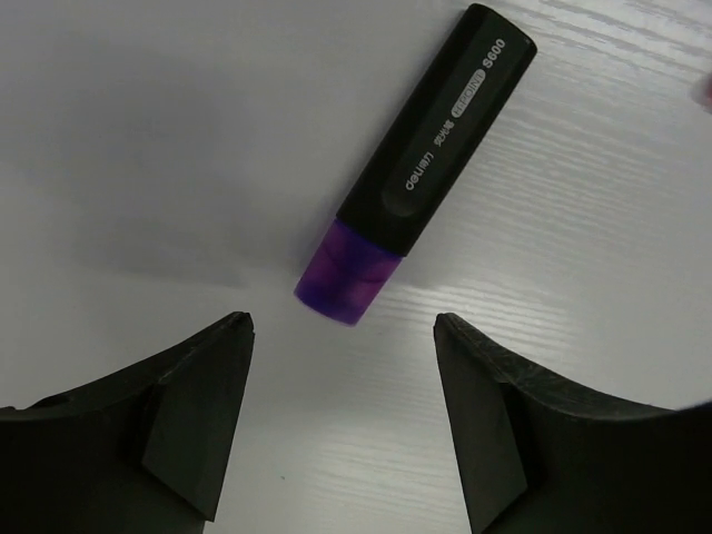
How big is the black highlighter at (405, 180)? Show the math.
Actual size: about 10.2 cm
Edges: (320, 313), (508, 21)
Size in the image = sqrt((508 - 320)^2 + (313 - 21)^2) = 347 px
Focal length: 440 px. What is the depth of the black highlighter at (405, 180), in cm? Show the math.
Depth = focal length * actual size / size in the image = 440 * 10.2 / 347 = 12.9 cm
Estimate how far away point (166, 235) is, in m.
0.14
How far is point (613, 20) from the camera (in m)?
0.12
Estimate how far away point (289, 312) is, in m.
0.16
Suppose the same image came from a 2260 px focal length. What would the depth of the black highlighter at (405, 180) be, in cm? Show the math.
Depth = focal length * actual size / size in the image = 2260 * 10.2 / 347 = 66.4 cm
